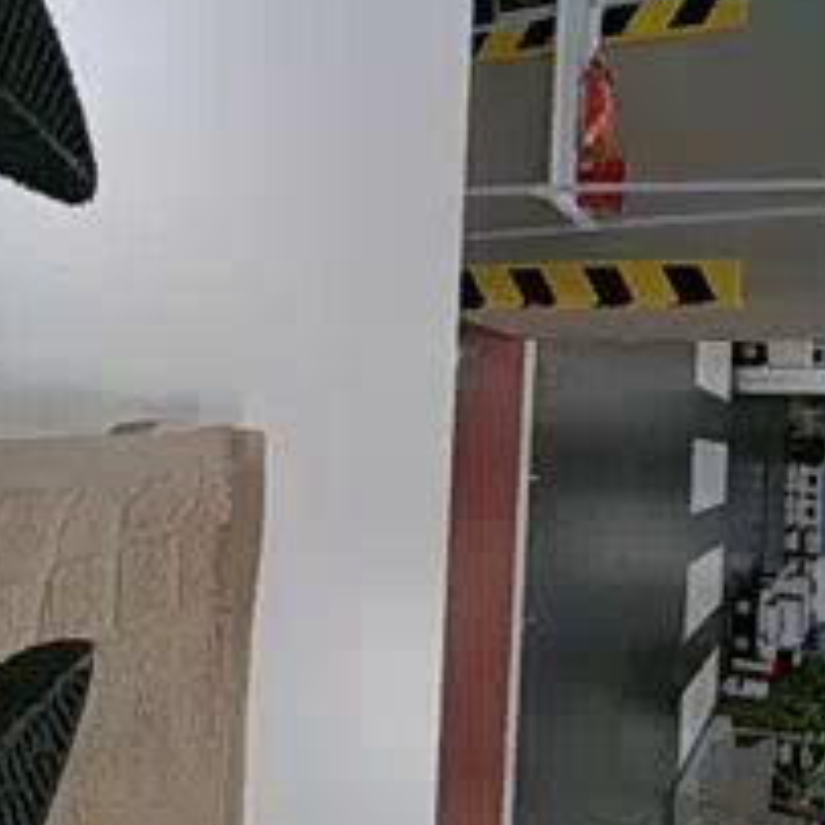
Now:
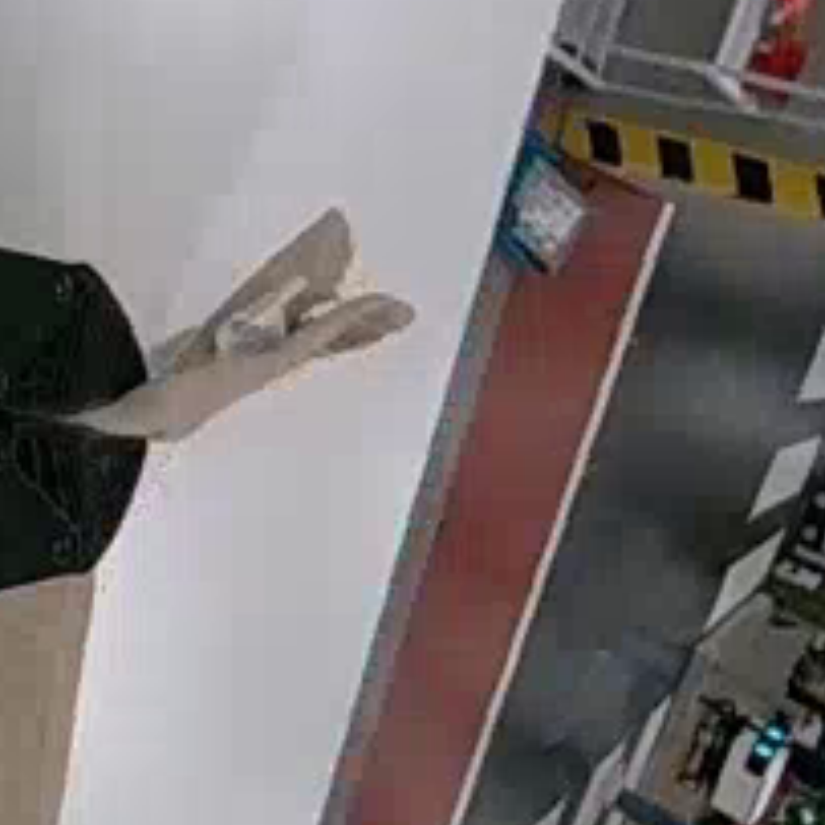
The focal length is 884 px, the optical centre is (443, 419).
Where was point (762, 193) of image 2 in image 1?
[619, 296]
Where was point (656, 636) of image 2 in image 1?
[635, 791]
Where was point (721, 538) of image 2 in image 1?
[663, 672]
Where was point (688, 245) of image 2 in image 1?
[555, 390]
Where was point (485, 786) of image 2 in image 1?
out of view
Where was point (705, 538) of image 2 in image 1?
[649, 676]
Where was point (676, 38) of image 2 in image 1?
[502, 183]
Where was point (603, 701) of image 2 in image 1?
out of view
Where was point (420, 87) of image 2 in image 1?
[384, 68]
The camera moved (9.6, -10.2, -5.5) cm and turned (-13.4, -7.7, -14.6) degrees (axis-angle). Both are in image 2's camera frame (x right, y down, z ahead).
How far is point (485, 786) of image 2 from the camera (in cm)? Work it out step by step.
In image 1: out of view, so can't triangulate
Depth by eye ≈ 369.3 cm
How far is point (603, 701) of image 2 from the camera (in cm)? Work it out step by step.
In image 1: out of view, so can't triangulate
Depth by eye ≈ 479.3 cm
